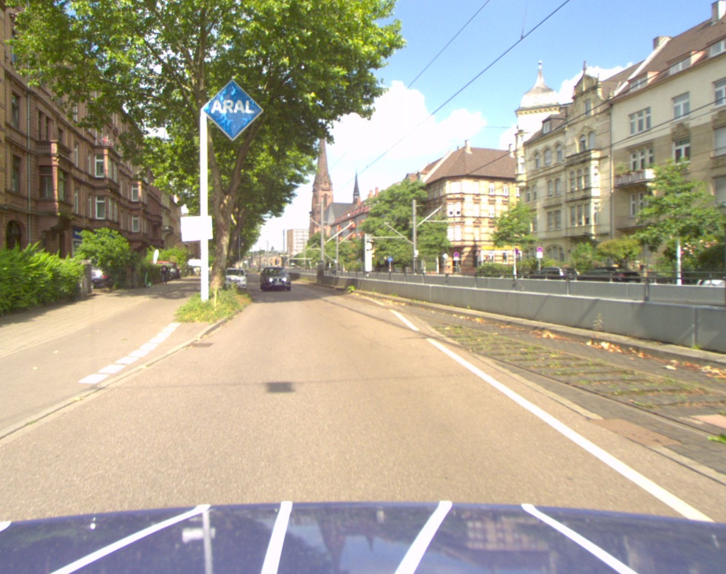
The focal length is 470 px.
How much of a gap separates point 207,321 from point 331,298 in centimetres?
1119

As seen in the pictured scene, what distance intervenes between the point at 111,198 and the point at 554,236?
45479 mm

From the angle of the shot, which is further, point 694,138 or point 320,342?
point 694,138

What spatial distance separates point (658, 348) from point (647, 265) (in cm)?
3758

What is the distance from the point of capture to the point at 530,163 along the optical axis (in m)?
57.8

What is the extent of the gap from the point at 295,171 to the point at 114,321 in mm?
28695

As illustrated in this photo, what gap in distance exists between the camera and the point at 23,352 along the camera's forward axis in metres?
8.10

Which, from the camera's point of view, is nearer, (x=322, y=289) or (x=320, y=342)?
(x=320, y=342)

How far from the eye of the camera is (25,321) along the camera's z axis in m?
11.8

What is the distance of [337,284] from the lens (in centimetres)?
3346

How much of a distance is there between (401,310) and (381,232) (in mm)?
59439

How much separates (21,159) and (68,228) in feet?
18.6

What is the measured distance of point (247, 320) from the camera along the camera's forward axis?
1462 centimetres

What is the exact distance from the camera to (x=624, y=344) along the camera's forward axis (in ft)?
31.4

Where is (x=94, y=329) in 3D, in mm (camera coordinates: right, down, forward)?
(-6911, 1087, 11101)

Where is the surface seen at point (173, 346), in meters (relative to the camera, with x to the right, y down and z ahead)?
(-4.16, 1.29, 9.70)

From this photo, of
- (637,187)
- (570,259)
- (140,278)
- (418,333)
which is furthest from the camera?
(570,259)

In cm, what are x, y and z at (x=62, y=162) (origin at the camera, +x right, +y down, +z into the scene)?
(-1946, -804, 2724)

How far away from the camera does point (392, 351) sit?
952 cm

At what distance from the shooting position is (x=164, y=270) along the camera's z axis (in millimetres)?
35186

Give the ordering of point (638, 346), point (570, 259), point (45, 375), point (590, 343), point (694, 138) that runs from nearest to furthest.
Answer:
point (45, 375) < point (638, 346) < point (590, 343) < point (694, 138) < point (570, 259)

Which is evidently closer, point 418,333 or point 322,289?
point 418,333

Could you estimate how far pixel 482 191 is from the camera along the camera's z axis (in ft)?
258
